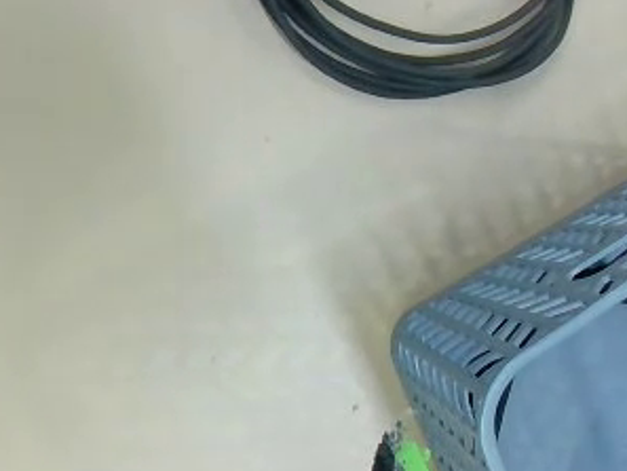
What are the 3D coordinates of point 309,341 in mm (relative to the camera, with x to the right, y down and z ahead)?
(-1, 48, 344)

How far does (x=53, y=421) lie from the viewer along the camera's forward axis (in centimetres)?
32.2

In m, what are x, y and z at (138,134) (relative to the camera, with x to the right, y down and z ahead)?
(-0.075, -0.044, 0.320)

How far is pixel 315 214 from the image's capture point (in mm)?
340

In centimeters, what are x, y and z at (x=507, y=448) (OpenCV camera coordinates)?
(10.0, 10.5, 36.6)

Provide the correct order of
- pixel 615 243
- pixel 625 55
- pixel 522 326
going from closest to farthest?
1. pixel 522 326
2. pixel 615 243
3. pixel 625 55

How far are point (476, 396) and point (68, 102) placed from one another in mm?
205

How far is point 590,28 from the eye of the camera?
365 mm

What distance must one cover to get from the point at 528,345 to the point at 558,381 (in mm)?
151

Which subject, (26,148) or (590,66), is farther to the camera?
(590,66)

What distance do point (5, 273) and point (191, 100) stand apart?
0.111 meters

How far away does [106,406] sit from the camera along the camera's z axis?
327 mm

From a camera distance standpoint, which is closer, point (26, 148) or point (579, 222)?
point (26, 148)

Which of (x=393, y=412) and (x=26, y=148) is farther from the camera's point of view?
(x=393, y=412)

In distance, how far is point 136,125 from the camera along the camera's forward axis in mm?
320

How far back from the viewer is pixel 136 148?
321mm

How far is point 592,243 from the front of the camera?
0.303 metres

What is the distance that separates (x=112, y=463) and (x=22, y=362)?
0.063m

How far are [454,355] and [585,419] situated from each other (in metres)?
0.147

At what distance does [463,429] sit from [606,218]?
131 millimetres

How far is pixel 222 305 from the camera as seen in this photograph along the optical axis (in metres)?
0.334

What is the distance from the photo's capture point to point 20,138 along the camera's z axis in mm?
309

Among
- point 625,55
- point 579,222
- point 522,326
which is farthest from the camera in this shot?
point 625,55
